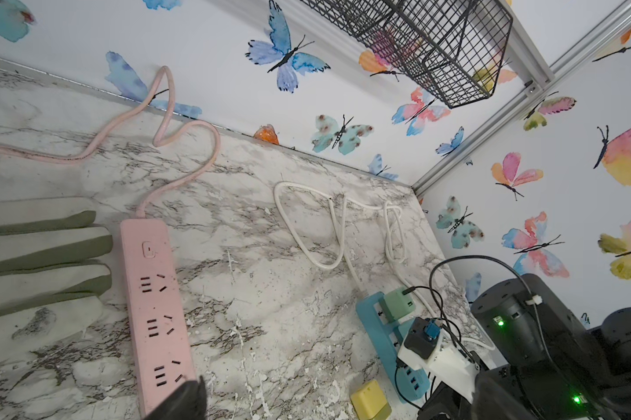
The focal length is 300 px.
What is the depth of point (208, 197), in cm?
42.9
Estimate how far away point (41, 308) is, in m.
0.253
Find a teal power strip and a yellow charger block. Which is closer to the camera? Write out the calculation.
Teal power strip: pixel (413, 382), depth ≈ 45.3 cm
Yellow charger block: pixel (369, 400), depth ≈ 39.1 cm
Depths: 39.1 < 45.3
Closer: yellow charger block
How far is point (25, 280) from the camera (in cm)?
25.7
